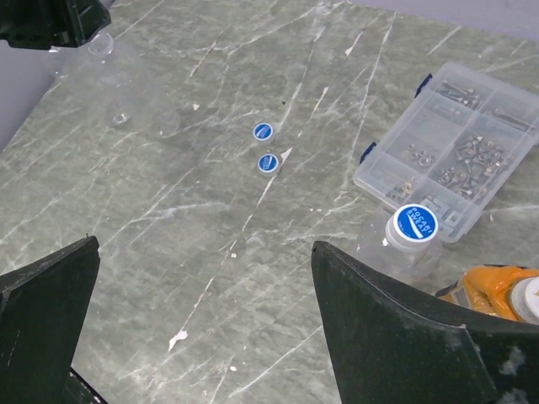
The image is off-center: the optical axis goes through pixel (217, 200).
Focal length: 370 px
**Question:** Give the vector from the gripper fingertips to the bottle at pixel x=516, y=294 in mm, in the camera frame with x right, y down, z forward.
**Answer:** 195, 41, 79

